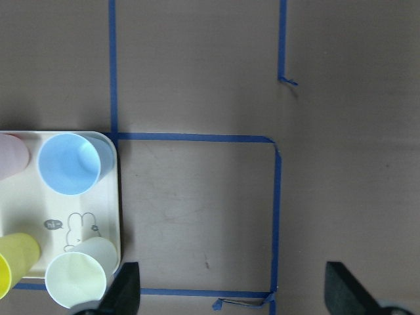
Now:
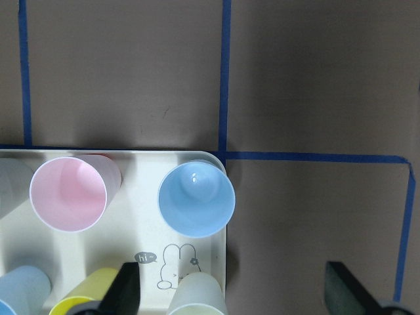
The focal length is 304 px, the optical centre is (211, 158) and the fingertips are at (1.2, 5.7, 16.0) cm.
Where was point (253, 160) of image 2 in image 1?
[140, 140]
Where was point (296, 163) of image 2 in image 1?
[178, 142]
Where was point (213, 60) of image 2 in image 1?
[103, 55]
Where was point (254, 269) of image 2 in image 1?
[147, 236]
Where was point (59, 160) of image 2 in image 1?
out of view
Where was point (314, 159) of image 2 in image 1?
[192, 139]
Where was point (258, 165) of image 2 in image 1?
[145, 144]
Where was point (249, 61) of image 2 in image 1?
[132, 56]
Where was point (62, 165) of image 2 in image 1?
out of view
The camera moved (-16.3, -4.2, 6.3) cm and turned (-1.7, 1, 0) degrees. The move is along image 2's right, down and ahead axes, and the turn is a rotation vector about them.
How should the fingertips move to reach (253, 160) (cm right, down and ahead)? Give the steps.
Same point in image 1: (140, 140)
Lens distortion: small
Corrected for the turn = (140, 140) rotated by (1.7, -1, 0) degrees = (134, 131)
Parallax in x = 134 - 253 = -119 px
Pixels from centre = 134 - 211 = -77 px
Depth = (focal length * move right - pixels from centre * move ahead) / parallax = (304 * (-16.3) - (-77) * 6.3) / (-119) = (-4955.2 - (-485.1)) / (-119) = -4470.1 / (-119) = 37.6 cm
Right of the camera = (x - centre x) * depth / focal length = (253 - 211) * 37.6 / 304 = 5.2 cm
Down from the camera = (y - centre y) * depth / focal length = (160 - 158) * 37.6 / 304 = 0.2 cm
From the fingertips = (right, down, depth) - fingertips = (5.2, 0.2, 37.6) - (1.2, 5.7, 16.0) = (4.0, -5.5, 21.6) cm
If I closed now, would that point be between the fingertips? no
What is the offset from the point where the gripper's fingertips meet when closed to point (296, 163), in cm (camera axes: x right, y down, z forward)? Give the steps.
Same point in image 1: (178, 142)
Lens distortion: small
Corrected for the turn = (178, 142) rotated by (1.7, -1, 0) degrees = (173, 133)
Parallax in x = 173 - 296 = -123 px
Pixels from centre = 173 - 211 = -38 px
Depth = (focal length * move right - pixels from centre * move ahead) / parallax = (304 * (-16.3) - (-38) * 6.3) / (-123) = (-4955.2 - (-239.4)) / (-123) = -4715.8 / (-123) = 38.3 cm
Right of the camera = (x - centre x) * depth / focal length = (296 - 211) * 38.3 / 304 = 10.7 cm
Down from the camera = (y - centre y) * depth / focal length = (163 - 158) * 38.3 / 304 = 0.6 cm
From the fingertips = (right, down, depth) - fingertips = (10.7, 0.6, 38.3) - (1.2, 5.7, 16.0) = (9.5, -5.1, 22.3) cm
If I closed now, would that point be between the fingertips? no
